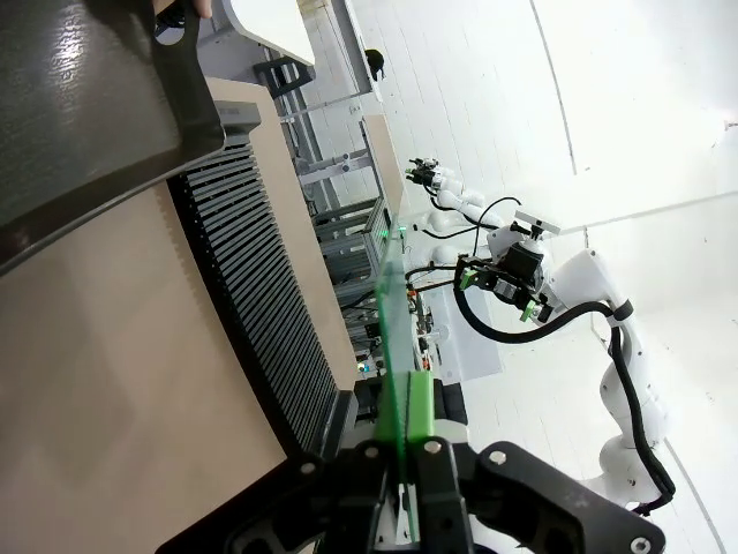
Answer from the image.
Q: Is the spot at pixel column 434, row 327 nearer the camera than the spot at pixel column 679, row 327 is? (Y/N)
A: Y
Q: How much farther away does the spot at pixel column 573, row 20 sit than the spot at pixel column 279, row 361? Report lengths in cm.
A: 266
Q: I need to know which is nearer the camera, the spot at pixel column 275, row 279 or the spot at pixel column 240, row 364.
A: spot at pixel column 240, row 364
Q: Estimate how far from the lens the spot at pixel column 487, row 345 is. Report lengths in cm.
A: 244
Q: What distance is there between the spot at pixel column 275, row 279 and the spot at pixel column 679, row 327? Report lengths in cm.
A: 506
